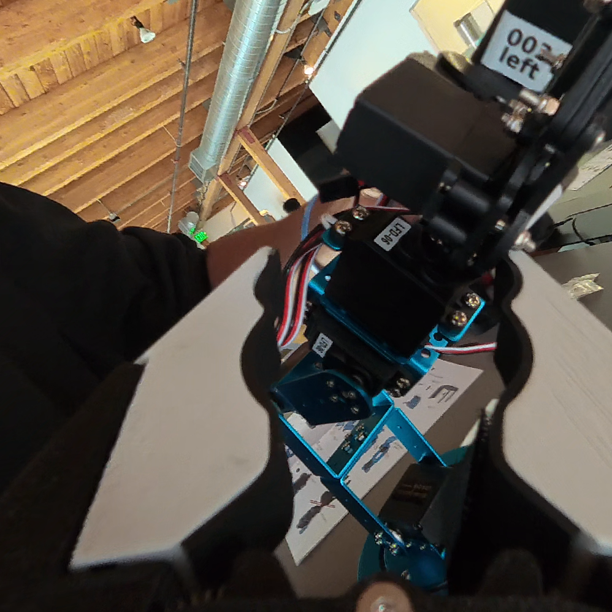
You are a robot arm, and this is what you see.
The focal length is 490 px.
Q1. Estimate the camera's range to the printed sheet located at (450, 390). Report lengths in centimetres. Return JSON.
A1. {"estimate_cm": 56.9}

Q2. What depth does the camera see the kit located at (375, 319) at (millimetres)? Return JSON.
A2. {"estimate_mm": 181}

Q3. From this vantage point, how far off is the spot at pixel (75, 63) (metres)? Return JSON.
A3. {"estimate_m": 4.390}

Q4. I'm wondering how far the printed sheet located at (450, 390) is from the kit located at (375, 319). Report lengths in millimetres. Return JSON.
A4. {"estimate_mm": 427}

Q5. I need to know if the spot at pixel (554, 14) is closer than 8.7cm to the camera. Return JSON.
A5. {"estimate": false}

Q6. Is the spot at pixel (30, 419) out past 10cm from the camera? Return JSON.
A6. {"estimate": true}

